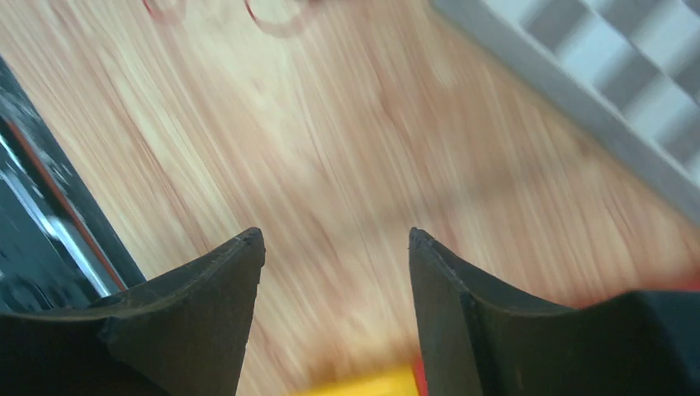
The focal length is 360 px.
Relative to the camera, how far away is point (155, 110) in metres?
0.268

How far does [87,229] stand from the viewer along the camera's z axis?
12.16 inches

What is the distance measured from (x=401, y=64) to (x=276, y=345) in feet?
0.850

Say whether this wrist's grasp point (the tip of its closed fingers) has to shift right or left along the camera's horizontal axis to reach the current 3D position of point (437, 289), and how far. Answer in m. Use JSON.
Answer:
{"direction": "right", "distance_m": 0.032}

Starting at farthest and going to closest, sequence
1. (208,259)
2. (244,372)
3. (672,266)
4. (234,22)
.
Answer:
(244,372)
(672,266)
(234,22)
(208,259)

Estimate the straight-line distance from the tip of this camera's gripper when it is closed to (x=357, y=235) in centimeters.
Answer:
13.6

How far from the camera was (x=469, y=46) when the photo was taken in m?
0.238

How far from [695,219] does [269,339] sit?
0.334 meters

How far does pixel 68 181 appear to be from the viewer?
29.8 cm

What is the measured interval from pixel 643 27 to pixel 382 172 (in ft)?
0.586

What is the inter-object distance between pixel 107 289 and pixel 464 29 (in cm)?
35.9

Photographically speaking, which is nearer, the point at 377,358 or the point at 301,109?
the point at 301,109

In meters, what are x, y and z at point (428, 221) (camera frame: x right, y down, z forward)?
(0.063, 0.020, 0.276)

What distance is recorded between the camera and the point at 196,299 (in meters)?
0.085

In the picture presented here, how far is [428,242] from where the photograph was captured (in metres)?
0.123

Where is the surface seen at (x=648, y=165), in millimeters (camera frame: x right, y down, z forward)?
(195, -20, 227)

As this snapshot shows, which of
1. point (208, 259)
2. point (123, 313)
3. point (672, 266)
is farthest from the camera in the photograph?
point (672, 266)

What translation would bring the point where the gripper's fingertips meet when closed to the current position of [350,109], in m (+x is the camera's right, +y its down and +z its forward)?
(0.009, -0.081, 0.107)

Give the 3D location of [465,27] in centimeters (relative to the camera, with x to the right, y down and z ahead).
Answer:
(7.2, -10.2, 21.3)

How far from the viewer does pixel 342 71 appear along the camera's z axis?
25.0 cm

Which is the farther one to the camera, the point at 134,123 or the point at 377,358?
the point at 377,358

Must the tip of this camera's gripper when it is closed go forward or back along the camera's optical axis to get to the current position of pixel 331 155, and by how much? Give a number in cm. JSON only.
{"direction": "forward", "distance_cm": 11.8}

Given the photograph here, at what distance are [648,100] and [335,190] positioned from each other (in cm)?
21.1

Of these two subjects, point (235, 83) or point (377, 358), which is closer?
point (235, 83)

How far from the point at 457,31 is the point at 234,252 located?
0.685ft

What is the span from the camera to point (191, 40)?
0.252m

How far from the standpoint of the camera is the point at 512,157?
10.11 inches
